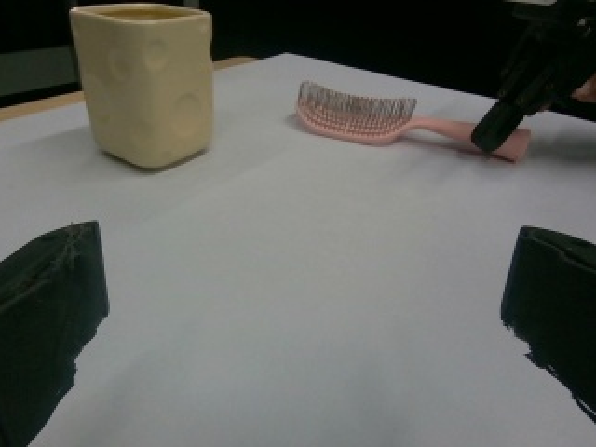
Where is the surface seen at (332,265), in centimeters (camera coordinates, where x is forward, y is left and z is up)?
(24.5, -2.0, -2.5)

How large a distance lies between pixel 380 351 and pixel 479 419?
48mm

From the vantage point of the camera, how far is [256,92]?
51.3cm

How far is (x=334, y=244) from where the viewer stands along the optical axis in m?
0.263

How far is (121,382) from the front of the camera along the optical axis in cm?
16.6

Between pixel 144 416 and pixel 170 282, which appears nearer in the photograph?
pixel 144 416

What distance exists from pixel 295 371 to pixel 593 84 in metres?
0.342

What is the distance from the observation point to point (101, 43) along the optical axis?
266 millimetres

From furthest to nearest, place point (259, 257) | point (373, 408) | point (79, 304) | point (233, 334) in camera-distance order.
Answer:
point (259, 257) → point (233, 334) → point (373, 408) → point (79, 304)

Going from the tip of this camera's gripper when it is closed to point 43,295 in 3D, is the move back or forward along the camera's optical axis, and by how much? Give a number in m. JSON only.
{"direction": "back", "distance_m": 0.051}

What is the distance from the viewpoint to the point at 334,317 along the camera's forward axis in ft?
0.692

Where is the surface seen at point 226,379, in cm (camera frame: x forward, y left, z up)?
(17.4, 3.1, -6.8)

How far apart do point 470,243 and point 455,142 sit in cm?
18.2

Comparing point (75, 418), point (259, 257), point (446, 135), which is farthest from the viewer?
point (446, 135)

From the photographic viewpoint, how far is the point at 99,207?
269 millimetres

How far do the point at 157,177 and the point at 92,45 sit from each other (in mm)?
103

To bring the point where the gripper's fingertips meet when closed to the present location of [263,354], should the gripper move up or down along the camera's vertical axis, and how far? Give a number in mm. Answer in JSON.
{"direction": "down", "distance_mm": 53}

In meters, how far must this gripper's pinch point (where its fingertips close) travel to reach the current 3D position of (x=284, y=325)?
0.099

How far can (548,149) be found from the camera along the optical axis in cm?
43.7

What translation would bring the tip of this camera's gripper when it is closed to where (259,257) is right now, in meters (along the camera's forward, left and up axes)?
(0.130, 0.024, -0.013)

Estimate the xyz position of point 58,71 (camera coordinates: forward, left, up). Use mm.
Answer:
(1588, 989, 628)

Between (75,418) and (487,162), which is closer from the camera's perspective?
(75,418)

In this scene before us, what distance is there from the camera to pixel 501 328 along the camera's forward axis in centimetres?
21.9

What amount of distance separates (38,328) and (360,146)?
1.192ft

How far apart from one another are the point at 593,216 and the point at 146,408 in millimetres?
346

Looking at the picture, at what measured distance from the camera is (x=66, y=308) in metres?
0.069

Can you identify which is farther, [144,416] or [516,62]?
[516,62]
